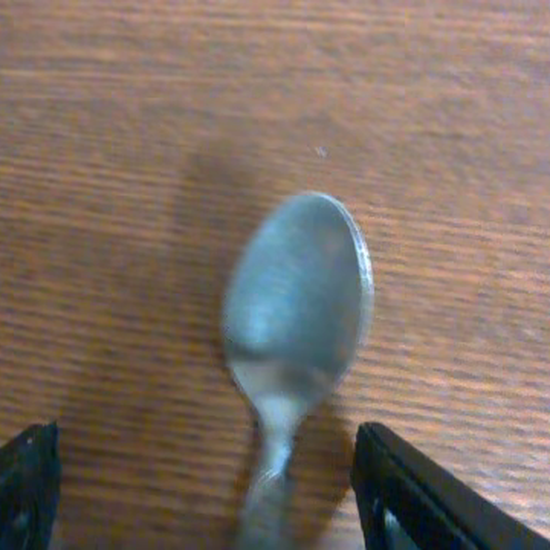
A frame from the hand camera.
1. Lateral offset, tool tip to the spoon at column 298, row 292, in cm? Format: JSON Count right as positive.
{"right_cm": 1.8}
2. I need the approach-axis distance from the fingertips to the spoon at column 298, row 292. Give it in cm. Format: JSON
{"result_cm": 1.5}
